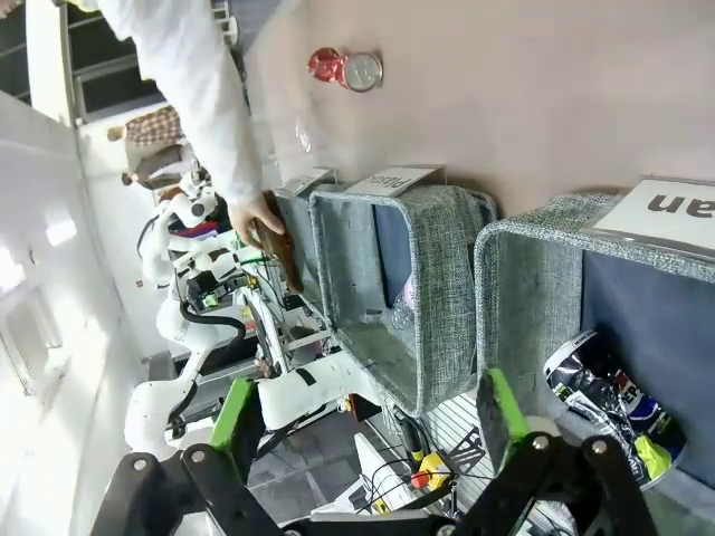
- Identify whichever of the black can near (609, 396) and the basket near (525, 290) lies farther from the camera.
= basket
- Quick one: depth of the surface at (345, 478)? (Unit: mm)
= 4229
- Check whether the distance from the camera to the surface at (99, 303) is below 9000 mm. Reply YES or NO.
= YES.
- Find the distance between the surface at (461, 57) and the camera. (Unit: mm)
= 331
